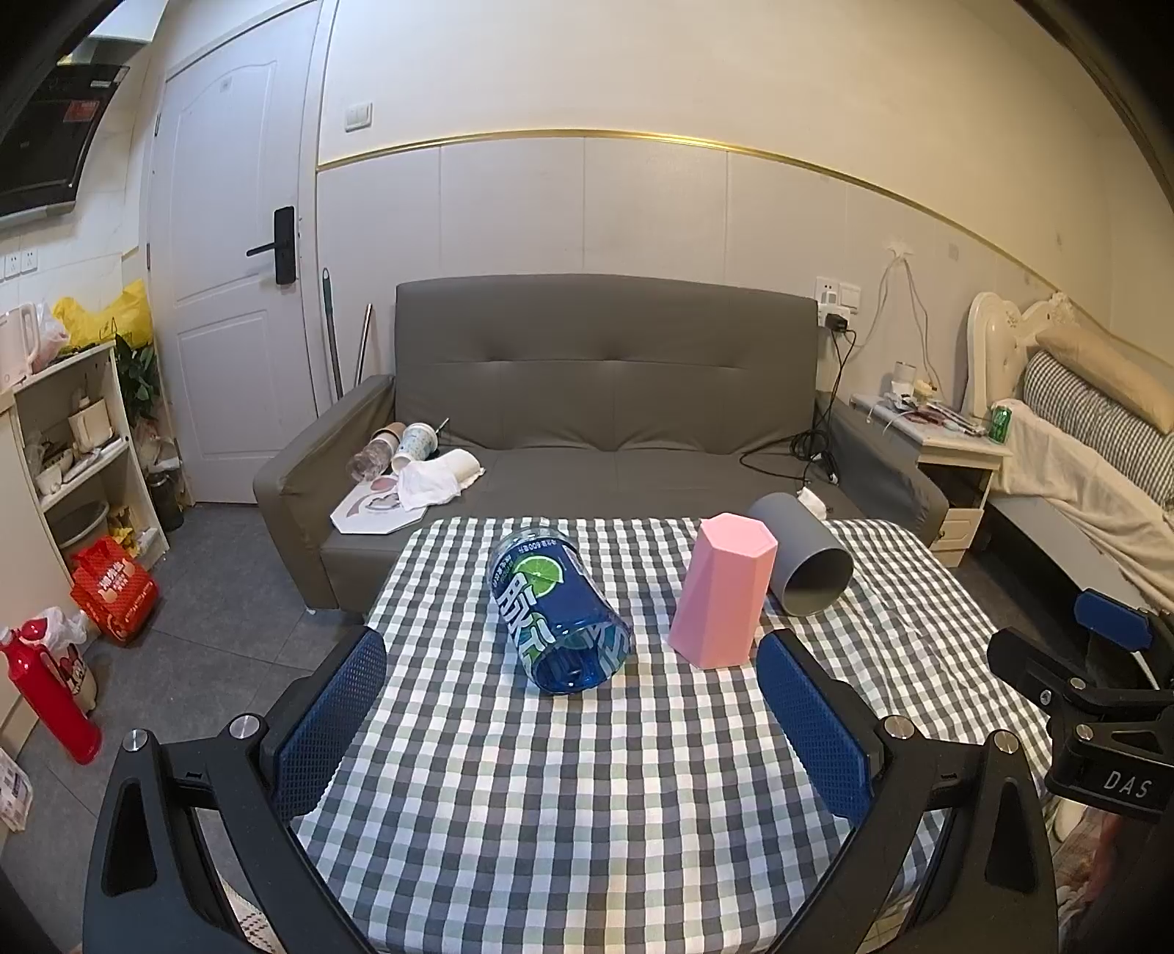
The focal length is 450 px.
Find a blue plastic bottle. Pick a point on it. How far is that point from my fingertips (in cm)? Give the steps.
Where the fingertips would meet: at (569, 620), depth ≈ 13.1 cm
Blue plastic bottle: at (558, 610), depth ≈ 25.8 cm
Forward = object depth - fingertip depth = 25.8 - 13.1 = 12.7 cm
Right of the fingertips ≈ -0.7 cm
Down from the fingertips ≈ 2.7 cm
Total distance = sqrt(forward^2 + right^2 + down^2) = sqrt(12.7^2 + (-0.7)^2 + 2.7^2) = 13.0 cm
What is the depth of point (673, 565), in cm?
39.7
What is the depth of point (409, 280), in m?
1.099
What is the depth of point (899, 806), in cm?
4.3
